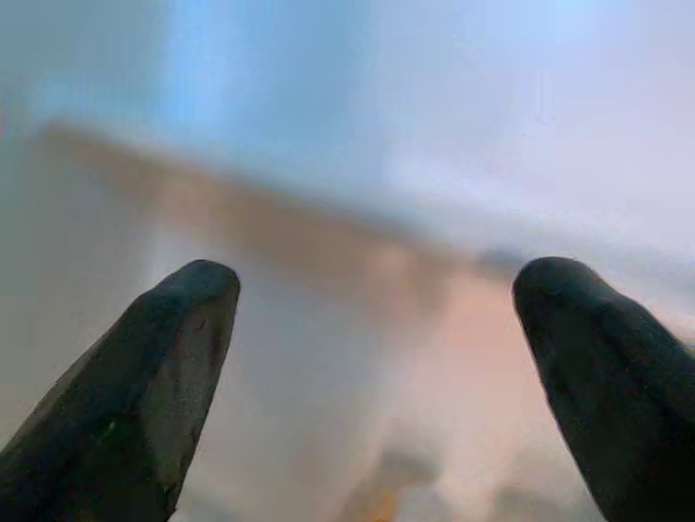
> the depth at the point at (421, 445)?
Close to 21.4 centimeters.
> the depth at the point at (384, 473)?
Close to 22.8 centimeters.
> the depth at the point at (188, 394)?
Close to 7.2 centimeters.
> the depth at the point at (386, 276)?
Close to 19.3 centimeters.
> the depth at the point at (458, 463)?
Close to 20.4 centimeters.
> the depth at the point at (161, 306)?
Close to 7.3 centimeters.
